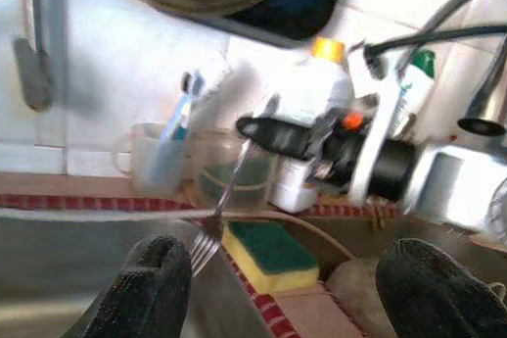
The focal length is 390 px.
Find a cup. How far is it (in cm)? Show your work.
Location: (154, 170)
Edges: (143, 194), (151, 124)
Apparent size = sqrt((151 - 143)**2 + (194 - 124)**2) = 70 px
Real size ~ 8.9 cm
Distance from the camera = focal length * real size / apparent size = 390 * 8.9 / 70 = 49.6 cm
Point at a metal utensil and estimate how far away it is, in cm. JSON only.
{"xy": [207, 244], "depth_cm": 46.7}
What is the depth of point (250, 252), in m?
0.40
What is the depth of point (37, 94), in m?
0.38
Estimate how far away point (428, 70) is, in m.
0.58
